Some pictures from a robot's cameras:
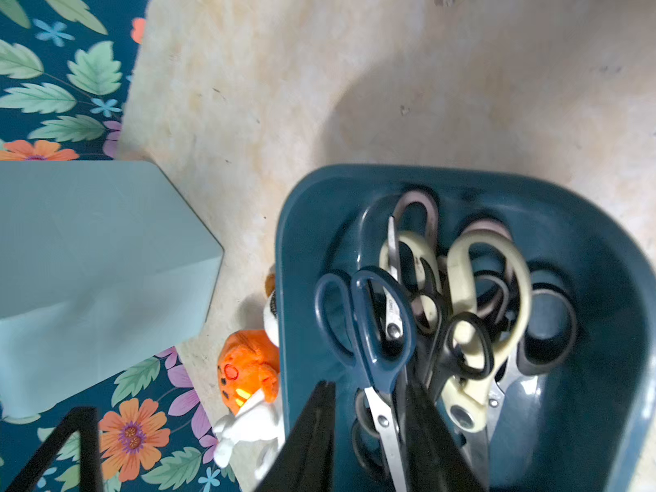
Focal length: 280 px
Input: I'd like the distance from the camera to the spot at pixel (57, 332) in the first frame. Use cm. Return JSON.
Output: {"value_cm": 23.8}
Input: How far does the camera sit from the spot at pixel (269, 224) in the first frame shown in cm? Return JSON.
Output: {"value_cm": 25.9}
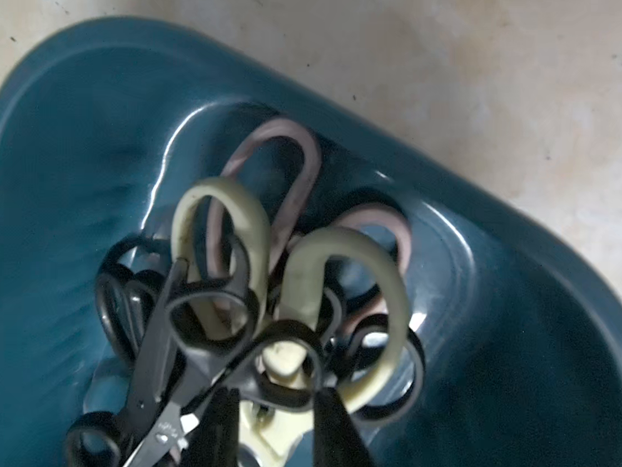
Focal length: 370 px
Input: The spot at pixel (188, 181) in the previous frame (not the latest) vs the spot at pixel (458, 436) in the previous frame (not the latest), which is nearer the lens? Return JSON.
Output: {"value": "spot at pixel (458, 436) in the previous frame (not the latest)"}
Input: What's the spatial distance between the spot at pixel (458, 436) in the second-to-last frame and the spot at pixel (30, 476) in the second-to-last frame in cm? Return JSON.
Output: {"value_cm": 24.6}
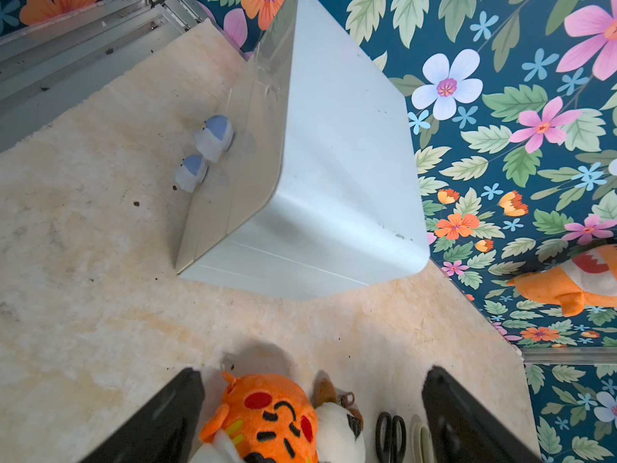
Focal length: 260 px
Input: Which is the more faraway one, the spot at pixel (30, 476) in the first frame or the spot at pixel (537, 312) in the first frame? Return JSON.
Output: {"value": "spot at pixel (30, 476) in the first frame"}
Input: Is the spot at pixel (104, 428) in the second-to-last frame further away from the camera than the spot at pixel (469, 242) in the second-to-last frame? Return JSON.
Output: {"value": true}
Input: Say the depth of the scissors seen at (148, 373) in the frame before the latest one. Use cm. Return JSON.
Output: {"value_cm": 13.4}
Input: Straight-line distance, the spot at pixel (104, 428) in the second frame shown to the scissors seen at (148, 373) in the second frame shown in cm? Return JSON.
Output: {"value_cm": 5.2}
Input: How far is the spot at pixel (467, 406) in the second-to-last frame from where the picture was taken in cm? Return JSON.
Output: {"value_cm": 13.9}
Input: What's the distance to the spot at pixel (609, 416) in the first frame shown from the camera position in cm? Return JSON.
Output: {"value_cm": 8.8}
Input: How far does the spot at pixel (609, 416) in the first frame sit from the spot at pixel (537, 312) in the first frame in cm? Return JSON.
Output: {"value_cm": 5.5}
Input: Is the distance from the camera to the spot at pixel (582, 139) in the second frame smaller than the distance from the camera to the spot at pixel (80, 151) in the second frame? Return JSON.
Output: {"value": false}
